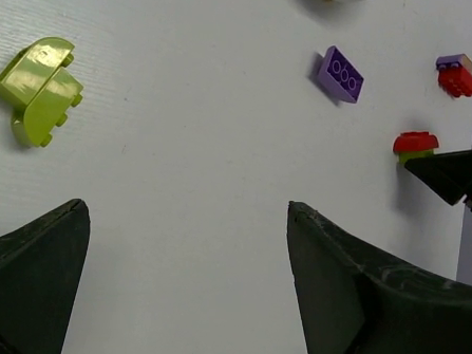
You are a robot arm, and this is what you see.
- Is the gripper located left or right of the purple lego near column 339, row 77 in the camera view?
= left
- Is the purple lego near column 339, row 77 to the right of the yellow-green lego near column 36, row 85 or to the left of it, in the image?
= right
- Tell me: is the yellow-green lego near column 36, row 85 closer to or farther from the camera than the purple lego near column 339, row 77?
= closer
